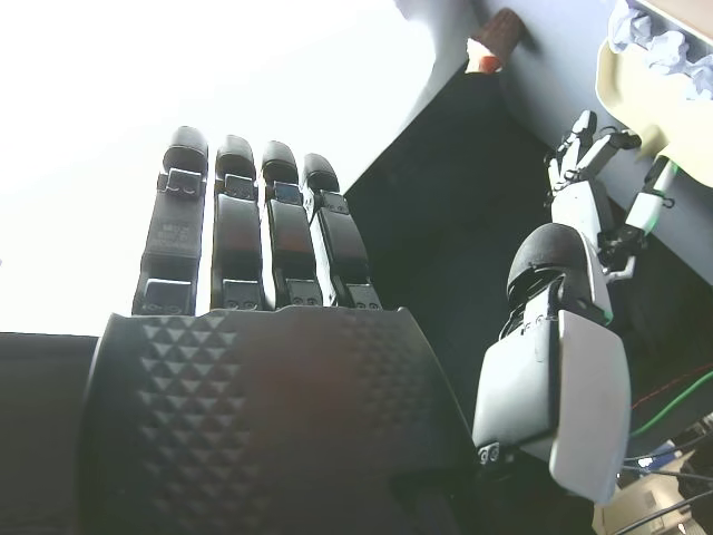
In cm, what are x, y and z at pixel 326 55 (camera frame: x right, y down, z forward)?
(-4.6, -30.6, 47.8)

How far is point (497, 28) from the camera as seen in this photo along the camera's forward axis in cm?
47.1

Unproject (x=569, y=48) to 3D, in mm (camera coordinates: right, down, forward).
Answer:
(261, -286, 425)

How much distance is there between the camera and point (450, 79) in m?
0.60

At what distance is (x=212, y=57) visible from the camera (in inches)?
16.43

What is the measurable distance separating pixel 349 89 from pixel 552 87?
31.8 cm

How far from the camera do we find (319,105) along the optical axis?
51.9cm

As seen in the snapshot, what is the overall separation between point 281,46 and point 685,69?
430 mm

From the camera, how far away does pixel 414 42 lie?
0.52 meters

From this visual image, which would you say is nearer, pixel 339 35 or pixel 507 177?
pixel 339 35

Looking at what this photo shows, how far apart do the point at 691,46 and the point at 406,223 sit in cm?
50.1

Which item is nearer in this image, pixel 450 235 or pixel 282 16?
pixel 282 16

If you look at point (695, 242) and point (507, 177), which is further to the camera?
point (507, 177)

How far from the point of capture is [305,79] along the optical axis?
48.7 centimetres

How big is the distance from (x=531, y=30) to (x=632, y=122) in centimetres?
18.6

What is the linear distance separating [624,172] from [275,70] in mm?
543

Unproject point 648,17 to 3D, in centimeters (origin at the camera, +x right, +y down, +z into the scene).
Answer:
(24.0, -21.7, 27.7)

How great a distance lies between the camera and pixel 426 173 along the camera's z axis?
730 mm

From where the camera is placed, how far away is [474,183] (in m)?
0.74

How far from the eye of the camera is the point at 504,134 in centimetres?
75.3

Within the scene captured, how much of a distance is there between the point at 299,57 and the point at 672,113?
0.44 meters
